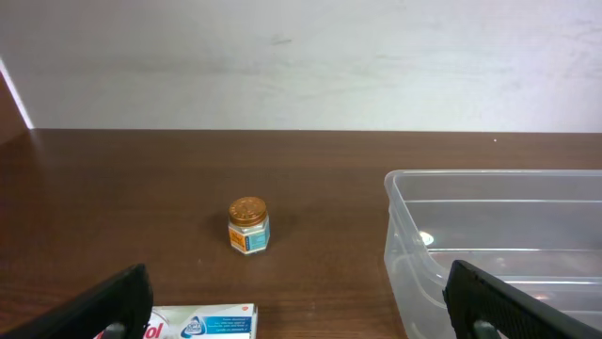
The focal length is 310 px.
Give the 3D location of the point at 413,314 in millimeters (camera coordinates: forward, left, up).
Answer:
(250, -91, -118)

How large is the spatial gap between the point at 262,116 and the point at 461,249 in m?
0.436

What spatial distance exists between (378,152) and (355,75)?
15.6cm

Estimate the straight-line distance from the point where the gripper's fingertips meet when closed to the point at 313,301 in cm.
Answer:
21.2

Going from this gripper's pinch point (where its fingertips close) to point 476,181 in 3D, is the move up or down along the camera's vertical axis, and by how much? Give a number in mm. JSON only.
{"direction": "up", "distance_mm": 23}

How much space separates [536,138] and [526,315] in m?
0.710

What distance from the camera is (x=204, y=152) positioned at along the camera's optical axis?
549mm

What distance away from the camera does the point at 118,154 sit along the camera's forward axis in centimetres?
53.7

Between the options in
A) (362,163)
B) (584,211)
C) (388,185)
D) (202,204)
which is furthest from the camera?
(362,163)

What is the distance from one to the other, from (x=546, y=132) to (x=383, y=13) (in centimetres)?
43.9

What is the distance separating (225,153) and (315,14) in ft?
0.956

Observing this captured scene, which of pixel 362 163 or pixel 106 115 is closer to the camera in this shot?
pixel 362 163

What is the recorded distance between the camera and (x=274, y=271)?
317 mm

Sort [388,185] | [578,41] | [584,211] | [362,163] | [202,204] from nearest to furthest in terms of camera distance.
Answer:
1. [388,185]
2. [584,211]
3. [202,204]
4. [362,163]
5. [578,41]

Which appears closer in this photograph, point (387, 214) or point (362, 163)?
point (387, 214)

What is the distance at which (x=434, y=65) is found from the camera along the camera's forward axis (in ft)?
1.896

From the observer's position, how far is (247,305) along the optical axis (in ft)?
0.803

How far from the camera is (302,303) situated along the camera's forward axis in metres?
0.285

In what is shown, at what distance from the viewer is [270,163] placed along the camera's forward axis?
51.7 centimetres

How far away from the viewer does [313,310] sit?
0.915 feet

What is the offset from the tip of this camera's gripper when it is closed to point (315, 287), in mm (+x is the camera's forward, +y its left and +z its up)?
(205, -14, -82)

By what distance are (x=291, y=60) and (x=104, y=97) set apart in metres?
0.378

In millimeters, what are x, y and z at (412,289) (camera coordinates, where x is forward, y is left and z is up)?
(242, -88, -95)

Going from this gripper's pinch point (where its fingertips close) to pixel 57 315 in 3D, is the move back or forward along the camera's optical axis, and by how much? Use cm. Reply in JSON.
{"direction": "back", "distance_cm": 3.2}

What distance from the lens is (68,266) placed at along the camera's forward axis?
31.9cm

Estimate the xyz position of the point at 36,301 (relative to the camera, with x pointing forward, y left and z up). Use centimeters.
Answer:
(28.2, 24.9, -12.3)

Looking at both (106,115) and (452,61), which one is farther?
(106,115)
